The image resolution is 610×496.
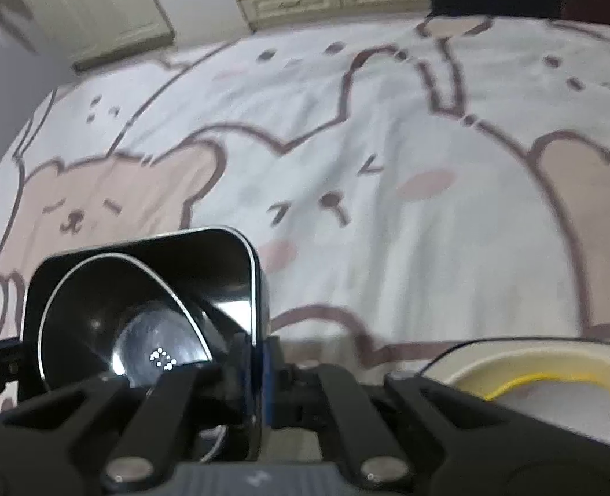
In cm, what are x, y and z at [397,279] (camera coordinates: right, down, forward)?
(6.7, 2.3, 30.5)

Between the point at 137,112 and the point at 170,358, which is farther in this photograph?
the point at 137,112

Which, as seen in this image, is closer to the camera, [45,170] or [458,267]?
[458,267]

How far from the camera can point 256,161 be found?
1.333 ft

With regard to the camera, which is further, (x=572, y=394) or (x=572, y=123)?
(x=572, y=123)

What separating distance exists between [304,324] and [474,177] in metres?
0.183

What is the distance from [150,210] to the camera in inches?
16.13

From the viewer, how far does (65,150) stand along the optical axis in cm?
52.6

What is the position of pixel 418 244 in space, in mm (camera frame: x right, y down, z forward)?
(85, -3, 316)

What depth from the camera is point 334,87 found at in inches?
17.27

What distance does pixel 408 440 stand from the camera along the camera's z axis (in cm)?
7.4

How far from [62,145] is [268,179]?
35.7cm

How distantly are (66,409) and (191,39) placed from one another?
249.2 centimetres

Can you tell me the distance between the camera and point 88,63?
2414 mm

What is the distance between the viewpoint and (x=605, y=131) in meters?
0.323

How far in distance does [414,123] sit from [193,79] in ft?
1.005

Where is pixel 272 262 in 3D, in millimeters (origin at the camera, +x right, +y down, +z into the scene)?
(-26, 11, 339)

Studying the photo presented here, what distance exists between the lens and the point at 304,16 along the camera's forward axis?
1964mm

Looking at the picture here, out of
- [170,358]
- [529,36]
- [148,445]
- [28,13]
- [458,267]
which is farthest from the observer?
[28,13]

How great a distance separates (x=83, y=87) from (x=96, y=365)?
2.020 feet

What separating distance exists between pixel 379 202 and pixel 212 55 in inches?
14.13

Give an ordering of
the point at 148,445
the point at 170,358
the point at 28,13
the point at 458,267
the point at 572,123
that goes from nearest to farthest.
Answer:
1. the point at 148,445
2. the point at 170,358
3. the point at 458,267
4. the point at 572,123
5. the point at 28,13

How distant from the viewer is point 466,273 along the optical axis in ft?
0.962
